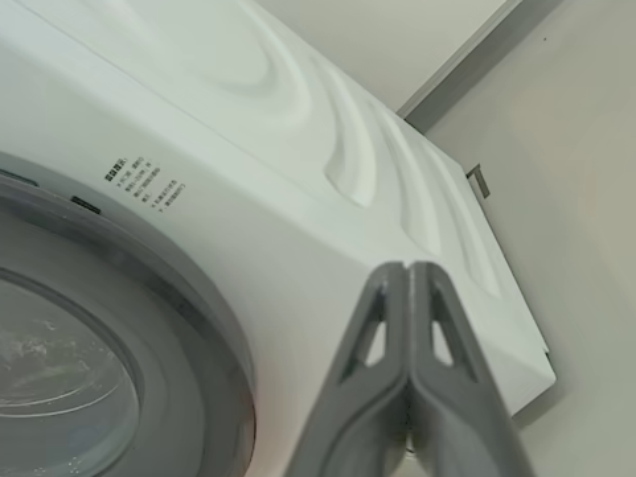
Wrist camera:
Relative to the camera, the spot at pixel (619, 53) sits at a depth of 29.9 in.
Relative to the camera, the spot at pixel (266, 333) sits at a depth of 19.2 in.
Relative to the camera, the spot at pixel (591, 68) sits at a depth of 31.1 in.
Relative to the camera, the spot at pixel (509, 352) sits at a depth of 21.2 in.
Relative to the camera, the spot at pixel (62, 167) sits at a depth of 16.5 in.
